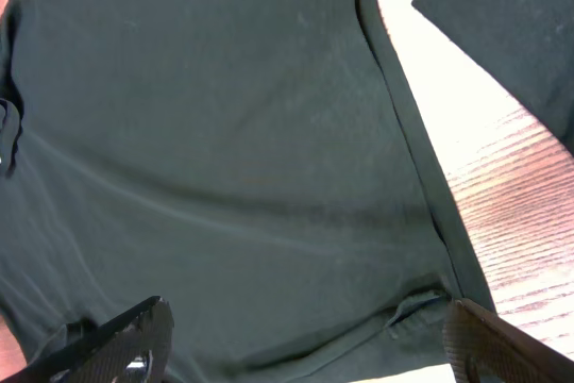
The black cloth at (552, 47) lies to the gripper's right.
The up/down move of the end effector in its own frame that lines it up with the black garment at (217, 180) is 37 millimetres down.
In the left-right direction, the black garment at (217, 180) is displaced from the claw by 74 millimetres left.
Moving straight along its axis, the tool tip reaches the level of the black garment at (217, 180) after 185 millimetres.
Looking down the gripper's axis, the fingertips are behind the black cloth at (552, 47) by 110 millimetres.
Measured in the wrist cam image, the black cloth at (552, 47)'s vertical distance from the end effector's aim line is 65 millimetres up.
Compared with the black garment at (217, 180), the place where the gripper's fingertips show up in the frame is lower.
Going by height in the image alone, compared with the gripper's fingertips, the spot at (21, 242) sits higher.
